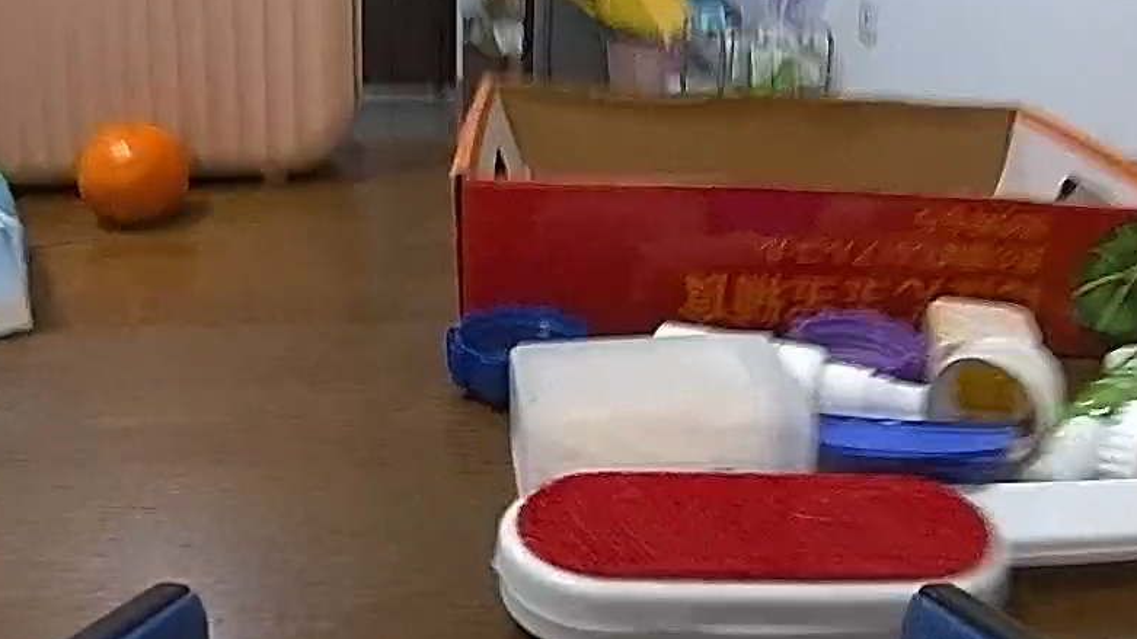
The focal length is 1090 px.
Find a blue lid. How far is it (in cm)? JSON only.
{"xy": [914, 447], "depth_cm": 29.5}
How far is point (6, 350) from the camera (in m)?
0.414
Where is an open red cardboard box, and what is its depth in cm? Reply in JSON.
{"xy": [827, 258], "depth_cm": 41.3}
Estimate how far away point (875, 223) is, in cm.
40.8
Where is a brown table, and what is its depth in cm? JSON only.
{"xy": [274, 403], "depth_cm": 37.8}
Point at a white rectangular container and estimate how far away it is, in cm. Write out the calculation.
Position in the image: (652, 403)
Endpoints: (510, 420), (809, 394)
Span in the image = √((809 - 510)² + (420 - 394)²) = 300 px
Physical span ≈ 8.7 cm
Depth = focal length · physical span / span in the image = 1090 · 8.7 / 300 = 31.6 cm
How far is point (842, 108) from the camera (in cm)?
61.6
